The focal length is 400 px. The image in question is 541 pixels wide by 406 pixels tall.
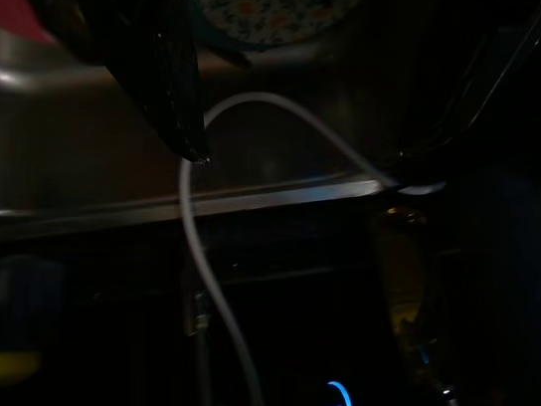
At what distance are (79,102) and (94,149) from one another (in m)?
0.071

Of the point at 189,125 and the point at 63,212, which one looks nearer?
the point at 189,125

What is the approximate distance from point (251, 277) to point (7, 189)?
312 millimetres

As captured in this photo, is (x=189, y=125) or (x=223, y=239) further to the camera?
(x=223, y=239)

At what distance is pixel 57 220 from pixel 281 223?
0.886 ft

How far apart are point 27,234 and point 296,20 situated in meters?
0.401

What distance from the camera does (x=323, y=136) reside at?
471 millimetres

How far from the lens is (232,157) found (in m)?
0.480

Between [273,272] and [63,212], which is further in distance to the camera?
[273,272]

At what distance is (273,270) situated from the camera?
0.546 meters

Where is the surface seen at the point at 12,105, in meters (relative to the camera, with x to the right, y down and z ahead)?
(-0.313, -0.117, 0.475)

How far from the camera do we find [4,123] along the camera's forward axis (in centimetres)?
46.3

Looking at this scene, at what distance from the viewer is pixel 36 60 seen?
47.7cm

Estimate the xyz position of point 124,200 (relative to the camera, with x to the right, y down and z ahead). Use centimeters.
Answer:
(-17.2, -0.3, 46.5)

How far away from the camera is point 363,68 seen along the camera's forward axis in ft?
1.477

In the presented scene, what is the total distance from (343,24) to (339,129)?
126 mm

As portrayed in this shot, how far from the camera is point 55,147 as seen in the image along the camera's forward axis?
0.477 m

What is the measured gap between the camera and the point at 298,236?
1.789ft

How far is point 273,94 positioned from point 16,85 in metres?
0.315

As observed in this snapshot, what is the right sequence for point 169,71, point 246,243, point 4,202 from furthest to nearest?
point 246,243 > point 4,202 > point 169,71

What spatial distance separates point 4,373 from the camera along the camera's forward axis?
44.6 cm

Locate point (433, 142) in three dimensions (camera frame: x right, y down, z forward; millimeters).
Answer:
(37, -14, 91)

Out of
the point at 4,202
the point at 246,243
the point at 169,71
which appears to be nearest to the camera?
the point at 169,71
